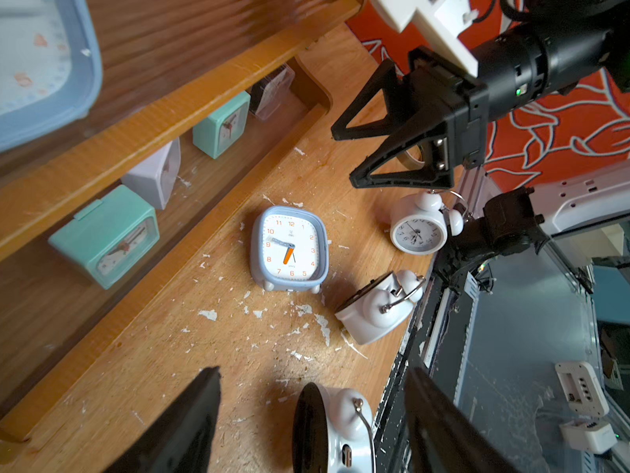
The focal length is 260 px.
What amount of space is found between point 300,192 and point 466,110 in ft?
0.75

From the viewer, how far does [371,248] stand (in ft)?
1.37

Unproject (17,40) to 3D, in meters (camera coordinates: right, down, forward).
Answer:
(-0.114, -0.070, 0.097)

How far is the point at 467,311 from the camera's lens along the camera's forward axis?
48.8 cm

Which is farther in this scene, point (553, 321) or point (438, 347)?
point (553, 321)

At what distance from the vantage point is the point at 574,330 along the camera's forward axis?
0.68 metres

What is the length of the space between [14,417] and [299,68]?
46.7 centimetres

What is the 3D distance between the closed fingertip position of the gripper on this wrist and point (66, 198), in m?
0.13

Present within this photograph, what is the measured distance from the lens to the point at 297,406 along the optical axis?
0.914ft

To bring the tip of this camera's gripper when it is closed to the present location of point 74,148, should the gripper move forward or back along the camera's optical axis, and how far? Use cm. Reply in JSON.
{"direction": "forward", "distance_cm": 2.5}

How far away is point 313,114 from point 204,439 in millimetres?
412

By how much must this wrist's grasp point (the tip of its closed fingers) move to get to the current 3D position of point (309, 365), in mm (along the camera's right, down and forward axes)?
(-4, 92, 214)

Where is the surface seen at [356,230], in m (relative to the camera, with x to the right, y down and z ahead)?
(0.064, -0.010, 0.414)

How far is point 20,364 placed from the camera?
0.20 metres

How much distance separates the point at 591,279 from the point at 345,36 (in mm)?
965

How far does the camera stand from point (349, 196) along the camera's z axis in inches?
16.96

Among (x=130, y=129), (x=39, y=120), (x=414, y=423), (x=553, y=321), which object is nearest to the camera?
(x=414, y=423)

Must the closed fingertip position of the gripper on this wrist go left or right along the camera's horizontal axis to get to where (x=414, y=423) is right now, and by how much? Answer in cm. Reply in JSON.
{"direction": "right", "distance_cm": 3.1}

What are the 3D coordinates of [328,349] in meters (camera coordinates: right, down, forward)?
(0.016, 0.129, 0.330)

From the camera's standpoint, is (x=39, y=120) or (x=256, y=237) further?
(x=256, y=237)

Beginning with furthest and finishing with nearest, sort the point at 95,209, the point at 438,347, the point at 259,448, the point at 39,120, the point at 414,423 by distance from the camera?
1. the point at 438,347
2. the point at 259,448
3. the point at 95,209
4. the point at 39,120
5. the point at 414,423

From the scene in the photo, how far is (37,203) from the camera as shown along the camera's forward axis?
108mm

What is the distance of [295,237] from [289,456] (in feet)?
0.69

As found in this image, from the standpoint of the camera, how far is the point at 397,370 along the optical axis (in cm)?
37.4

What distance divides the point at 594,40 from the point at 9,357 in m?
0.49

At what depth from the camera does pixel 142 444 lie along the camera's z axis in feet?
0.20

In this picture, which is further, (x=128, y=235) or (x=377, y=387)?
(x=377, y=387)
